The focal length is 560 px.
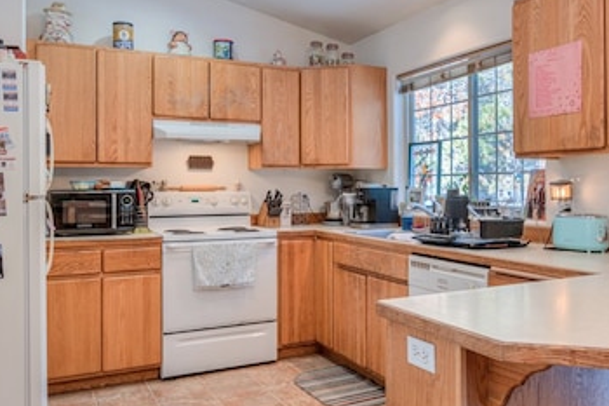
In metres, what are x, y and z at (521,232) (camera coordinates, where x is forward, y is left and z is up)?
(2.89, -1.16, -0.16)

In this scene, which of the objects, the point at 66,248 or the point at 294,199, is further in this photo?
the point at 294,199

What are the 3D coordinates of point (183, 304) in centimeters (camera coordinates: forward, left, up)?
(377, 76, -65)

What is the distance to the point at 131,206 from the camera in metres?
3.88

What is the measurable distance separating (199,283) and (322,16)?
88.3 inches

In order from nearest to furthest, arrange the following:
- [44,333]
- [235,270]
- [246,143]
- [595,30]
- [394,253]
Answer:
[595,30], [44,333], [394,253], [235,270], [246,143]

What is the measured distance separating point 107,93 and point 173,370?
1868 millimetres

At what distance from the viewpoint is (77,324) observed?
11.7 ft

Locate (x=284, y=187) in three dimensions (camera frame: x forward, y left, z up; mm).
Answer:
(4687, 148, 133)

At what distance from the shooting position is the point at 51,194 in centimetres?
365

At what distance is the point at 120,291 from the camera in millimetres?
3655

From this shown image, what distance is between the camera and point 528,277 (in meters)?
2.24

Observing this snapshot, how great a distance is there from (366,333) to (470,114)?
157cm

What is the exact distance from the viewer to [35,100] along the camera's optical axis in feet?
8.40

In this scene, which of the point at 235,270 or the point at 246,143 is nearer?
the point at 235,270

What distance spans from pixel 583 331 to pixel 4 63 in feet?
8.02

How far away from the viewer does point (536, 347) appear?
42.9 inches

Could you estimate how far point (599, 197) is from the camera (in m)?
2.64

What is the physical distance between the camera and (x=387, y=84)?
14.3 ft

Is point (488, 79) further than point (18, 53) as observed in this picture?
Yes

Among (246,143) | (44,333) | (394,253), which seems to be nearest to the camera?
(44,333)

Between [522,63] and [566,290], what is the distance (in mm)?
1383

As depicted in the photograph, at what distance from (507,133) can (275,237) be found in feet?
5.66
